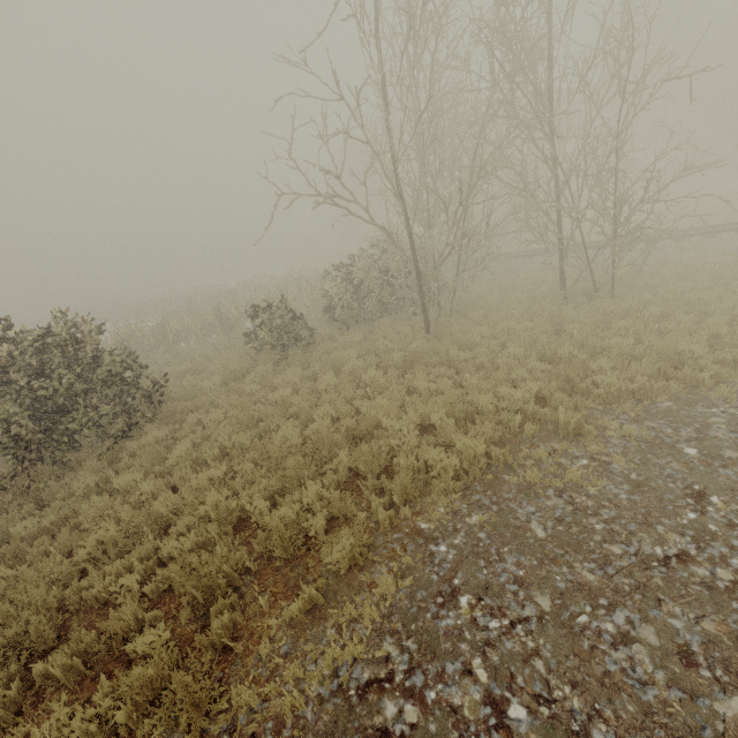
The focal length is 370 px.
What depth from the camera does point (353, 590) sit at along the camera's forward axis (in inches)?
179

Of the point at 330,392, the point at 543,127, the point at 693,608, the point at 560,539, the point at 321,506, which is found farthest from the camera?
the point at 543,127

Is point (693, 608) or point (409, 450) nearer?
point (693, 608)

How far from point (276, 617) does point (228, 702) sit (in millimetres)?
870

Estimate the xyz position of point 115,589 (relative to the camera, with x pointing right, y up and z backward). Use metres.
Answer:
(-3.39, -2.95, -4.94)

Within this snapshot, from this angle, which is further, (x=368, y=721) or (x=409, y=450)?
(x=409, y=450)

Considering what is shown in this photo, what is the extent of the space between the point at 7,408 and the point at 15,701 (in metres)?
5.58

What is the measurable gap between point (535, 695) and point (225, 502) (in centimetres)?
485

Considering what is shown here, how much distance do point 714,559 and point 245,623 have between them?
5.37 meters

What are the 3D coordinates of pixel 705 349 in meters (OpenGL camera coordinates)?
(6.78, 0.38, -7.44)

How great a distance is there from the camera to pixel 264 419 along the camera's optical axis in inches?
347

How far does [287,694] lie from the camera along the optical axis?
11.6ft

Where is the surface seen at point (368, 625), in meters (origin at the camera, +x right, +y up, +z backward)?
(-0.01, -2.87, -4.13)

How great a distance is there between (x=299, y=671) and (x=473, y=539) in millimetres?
2528

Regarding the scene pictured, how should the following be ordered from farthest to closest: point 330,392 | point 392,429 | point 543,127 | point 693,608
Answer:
point 543,127 > point 330,392 > point 392,429 > point 693,608

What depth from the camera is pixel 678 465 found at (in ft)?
17.6

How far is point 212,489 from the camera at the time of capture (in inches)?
239

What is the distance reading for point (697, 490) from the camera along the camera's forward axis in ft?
16.1

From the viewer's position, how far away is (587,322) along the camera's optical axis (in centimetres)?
972

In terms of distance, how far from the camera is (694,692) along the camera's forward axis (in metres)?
3.08

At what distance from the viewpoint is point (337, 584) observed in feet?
15.4

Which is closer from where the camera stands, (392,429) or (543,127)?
(392,429)

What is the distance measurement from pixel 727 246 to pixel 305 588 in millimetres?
19649
